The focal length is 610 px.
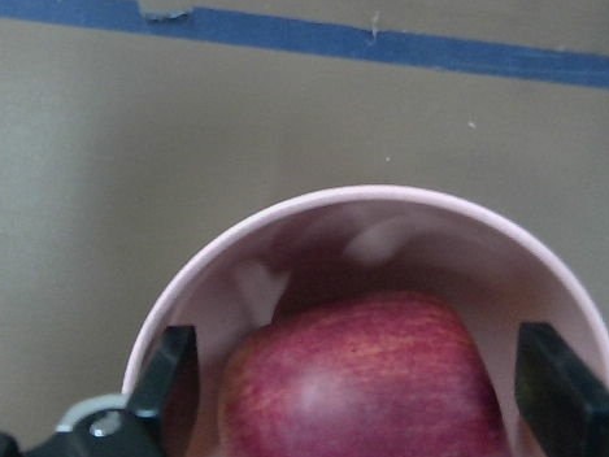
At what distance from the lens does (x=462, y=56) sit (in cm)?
18.3

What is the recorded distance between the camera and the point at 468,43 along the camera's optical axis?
18.2 centimetres

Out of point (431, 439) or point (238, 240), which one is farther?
point (238, 240)

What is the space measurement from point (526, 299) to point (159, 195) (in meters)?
0.122

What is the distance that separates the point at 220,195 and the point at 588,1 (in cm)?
12.7

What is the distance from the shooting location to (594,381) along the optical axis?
0.393 feet

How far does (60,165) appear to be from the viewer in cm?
19.1

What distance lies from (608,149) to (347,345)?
0.112 meters

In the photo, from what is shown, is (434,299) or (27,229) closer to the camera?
(434,299)

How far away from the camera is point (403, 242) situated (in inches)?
7.45

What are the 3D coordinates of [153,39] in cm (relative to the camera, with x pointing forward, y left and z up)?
(18.3, 4.6, 5.7)

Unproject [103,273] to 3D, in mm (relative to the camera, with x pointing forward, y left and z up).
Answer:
(198, 65, -14)

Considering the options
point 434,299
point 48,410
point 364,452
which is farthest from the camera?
point 48,410

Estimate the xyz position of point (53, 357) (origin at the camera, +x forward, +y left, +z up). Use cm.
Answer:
(20.3, 8.3, -4.3)

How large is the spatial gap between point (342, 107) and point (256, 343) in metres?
0.079

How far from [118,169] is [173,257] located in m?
0.033

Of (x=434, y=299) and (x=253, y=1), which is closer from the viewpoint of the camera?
(x=434, y=299)

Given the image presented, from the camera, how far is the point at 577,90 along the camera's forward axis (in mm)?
185

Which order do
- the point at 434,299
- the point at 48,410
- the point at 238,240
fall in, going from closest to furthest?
the point at 434,299
the point at 238,240
the point at 48,410

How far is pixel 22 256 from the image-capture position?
19.7 cm

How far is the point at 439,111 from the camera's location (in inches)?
7.33

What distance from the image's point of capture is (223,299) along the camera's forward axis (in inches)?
7.21
